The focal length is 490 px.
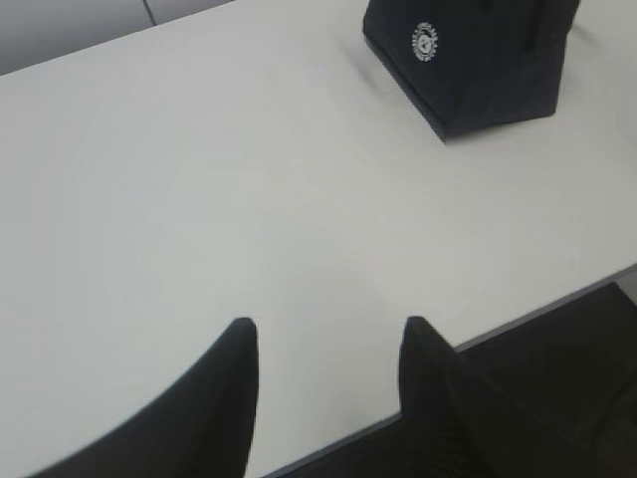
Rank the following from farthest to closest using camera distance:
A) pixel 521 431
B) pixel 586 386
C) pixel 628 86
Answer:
pixel 586 386 → pixel 628 86 → pixel 521 431

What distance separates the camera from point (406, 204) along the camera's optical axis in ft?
1.47

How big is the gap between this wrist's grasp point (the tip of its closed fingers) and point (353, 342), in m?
0.26

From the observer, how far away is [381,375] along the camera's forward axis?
1.174ft

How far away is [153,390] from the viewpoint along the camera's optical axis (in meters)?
0.37

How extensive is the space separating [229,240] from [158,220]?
0.255ft

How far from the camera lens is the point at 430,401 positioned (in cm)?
9.2

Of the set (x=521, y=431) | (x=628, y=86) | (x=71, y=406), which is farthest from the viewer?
(x=628, y=86)

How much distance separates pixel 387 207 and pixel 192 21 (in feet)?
1.40

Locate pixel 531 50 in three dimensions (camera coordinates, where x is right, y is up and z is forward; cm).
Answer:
(17.3, 14.0, 40.0)

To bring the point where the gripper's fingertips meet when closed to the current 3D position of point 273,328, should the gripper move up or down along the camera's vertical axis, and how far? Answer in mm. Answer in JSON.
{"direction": "down", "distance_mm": 52}

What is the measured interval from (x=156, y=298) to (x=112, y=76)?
13.62 inches

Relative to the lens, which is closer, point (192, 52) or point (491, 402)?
point (491, 402)

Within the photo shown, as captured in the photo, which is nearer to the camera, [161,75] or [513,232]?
[513,232]

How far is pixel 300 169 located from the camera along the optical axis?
49.0 cm

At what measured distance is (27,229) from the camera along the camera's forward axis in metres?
0.48

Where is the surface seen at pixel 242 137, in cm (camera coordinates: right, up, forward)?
(-8.2, 9.2, 52.8)

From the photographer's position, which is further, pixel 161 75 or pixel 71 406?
pixel 161 75

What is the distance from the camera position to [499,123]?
474 millimetres

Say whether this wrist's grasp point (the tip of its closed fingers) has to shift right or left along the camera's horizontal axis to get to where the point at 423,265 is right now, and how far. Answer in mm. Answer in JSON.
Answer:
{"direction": "right", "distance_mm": 85}

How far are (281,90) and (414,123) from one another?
0.16m

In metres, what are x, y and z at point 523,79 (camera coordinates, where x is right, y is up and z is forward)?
(0.179, 0.125, 0.431)

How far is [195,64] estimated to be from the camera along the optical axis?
2.037ft

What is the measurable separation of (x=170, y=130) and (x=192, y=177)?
82 mm

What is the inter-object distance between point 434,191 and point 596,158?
0.499 feet

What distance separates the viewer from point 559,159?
46.0 centimetres

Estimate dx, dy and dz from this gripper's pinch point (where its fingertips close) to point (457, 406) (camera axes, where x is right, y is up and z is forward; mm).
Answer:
(20, 2, -41)
